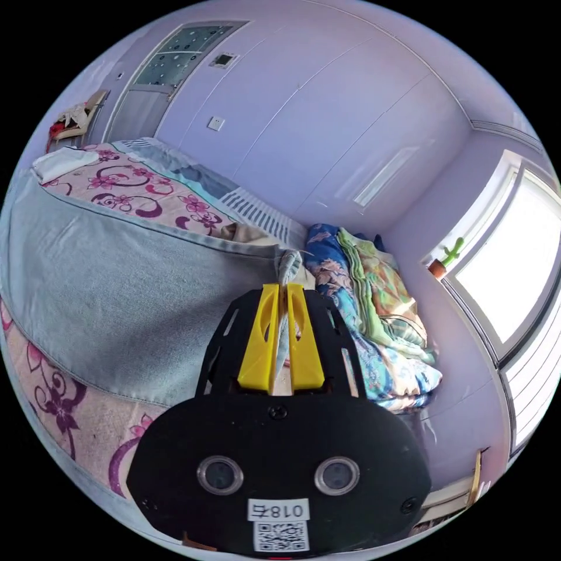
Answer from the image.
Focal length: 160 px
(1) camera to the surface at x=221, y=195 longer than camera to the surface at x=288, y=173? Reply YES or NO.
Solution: NO
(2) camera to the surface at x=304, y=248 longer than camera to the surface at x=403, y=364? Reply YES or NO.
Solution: YES
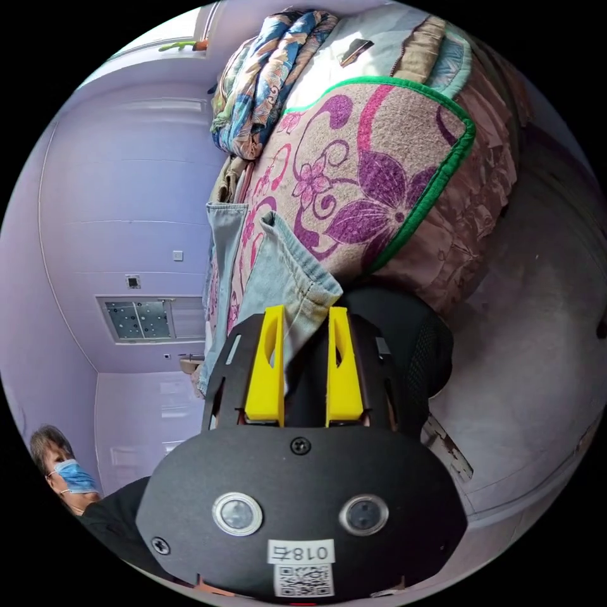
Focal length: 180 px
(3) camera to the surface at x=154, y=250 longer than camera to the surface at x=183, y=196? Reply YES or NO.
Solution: YES
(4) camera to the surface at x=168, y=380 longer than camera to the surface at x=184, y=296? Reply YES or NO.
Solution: YES
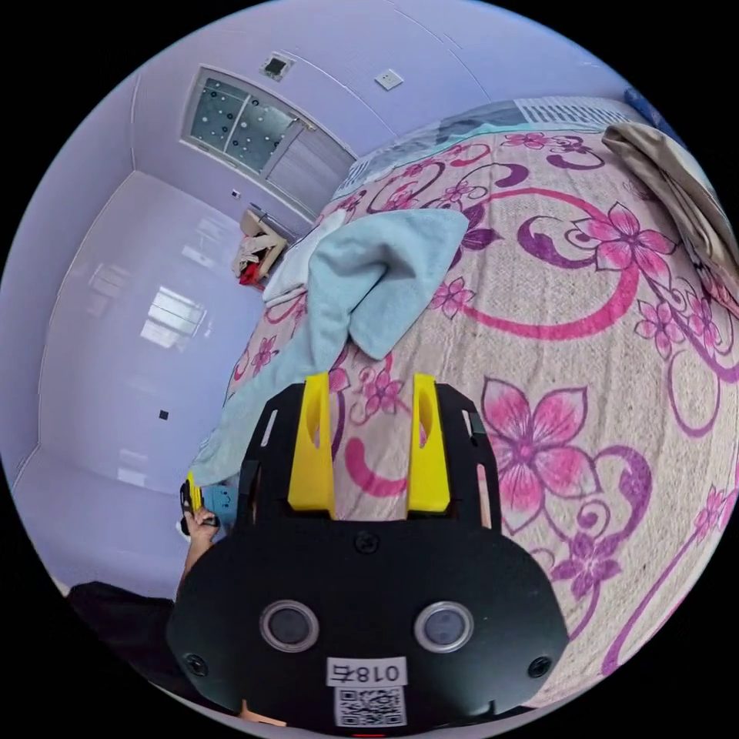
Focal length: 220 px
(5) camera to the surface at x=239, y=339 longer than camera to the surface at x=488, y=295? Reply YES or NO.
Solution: YES
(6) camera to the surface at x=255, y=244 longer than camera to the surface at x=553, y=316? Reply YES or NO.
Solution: YES
